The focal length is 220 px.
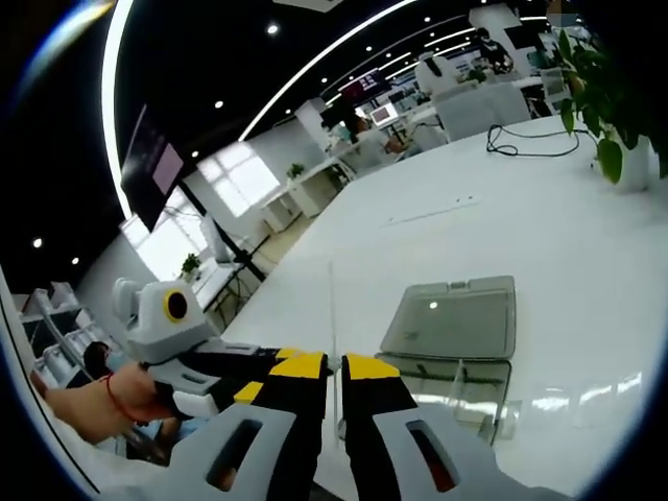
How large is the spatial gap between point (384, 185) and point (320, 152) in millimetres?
5846

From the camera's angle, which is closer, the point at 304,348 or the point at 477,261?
the point at 477,261

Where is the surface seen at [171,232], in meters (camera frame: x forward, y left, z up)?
(3.852, 3.550, 0.501)

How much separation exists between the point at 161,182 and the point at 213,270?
5.272 ft

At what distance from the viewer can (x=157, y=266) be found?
11.649ft

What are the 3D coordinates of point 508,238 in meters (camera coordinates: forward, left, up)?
(0.284, -0.291, 0.028)

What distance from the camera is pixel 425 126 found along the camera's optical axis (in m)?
1.957

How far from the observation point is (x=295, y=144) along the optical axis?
5942 millimetres

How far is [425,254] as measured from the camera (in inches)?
15.66

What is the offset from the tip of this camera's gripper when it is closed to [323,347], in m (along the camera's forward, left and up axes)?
(0.243, 0.024, -0.101)

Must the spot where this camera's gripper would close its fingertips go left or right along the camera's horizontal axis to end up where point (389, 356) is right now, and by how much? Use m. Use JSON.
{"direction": "right", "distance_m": 0.061}

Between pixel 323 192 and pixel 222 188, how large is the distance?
255.3cm

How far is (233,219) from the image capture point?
15.497ft

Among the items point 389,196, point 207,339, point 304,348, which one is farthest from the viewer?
point 389,196

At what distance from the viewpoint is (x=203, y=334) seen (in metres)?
0.171

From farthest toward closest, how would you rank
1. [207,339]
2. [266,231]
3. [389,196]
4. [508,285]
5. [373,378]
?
1. [266,231]
2. [389,196]
3. [508,285]
4. [207,339]
5. [373,378]

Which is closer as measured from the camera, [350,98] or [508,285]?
[508,285]

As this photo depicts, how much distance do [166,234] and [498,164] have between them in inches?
207.81

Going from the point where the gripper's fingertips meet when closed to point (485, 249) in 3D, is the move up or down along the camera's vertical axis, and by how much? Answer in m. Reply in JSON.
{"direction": "up", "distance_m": 0.070}

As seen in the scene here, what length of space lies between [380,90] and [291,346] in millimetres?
2700

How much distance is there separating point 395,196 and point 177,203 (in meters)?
5.021

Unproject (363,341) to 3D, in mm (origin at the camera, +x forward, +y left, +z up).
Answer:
(327, -46, -136)

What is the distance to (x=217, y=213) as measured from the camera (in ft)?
14.777

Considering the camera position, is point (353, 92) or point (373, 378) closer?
point (373, 378)

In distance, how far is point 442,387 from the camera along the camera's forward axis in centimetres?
19.5

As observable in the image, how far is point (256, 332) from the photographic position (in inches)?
21.43

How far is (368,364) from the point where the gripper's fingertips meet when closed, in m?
0.035
